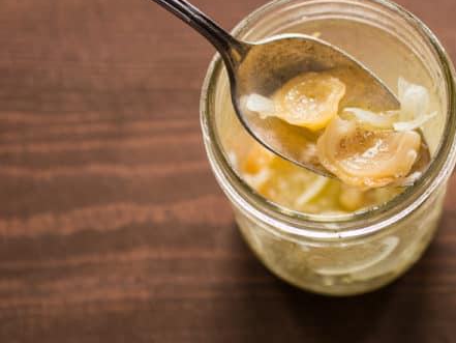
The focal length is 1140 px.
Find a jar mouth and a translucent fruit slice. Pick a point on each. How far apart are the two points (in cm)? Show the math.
Jar mouth: pixel (366, 213), depth ≈ 33.5 cm
Translucent fruit slice: pixel (366, 153), depth ≈ 36.2 cm
Difference in the image plane ≈ 1.7 cm
Depth difference = 36.2 − 33.5 = 2.7 cm
Distance = √(difference in the image plane² + depth difference²) = √(1.7² + 2.7²) = 3.2 cm
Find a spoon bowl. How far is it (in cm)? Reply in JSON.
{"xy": [289, 65], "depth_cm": 37.2}
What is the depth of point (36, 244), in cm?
42.9
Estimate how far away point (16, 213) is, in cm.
43.3
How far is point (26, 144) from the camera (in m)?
0.441
